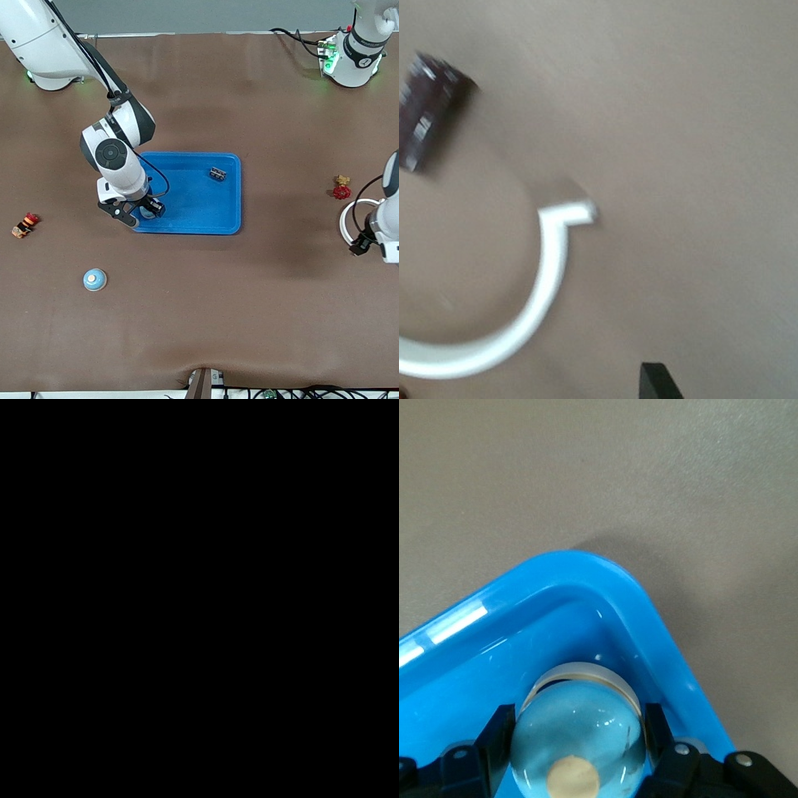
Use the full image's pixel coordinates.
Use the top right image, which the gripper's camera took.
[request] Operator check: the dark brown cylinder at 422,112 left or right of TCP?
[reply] left
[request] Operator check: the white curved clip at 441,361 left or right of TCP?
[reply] left
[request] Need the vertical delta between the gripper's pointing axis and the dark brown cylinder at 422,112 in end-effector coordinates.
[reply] up: 105 mm
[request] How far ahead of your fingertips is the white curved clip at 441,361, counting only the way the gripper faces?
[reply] 124 mm
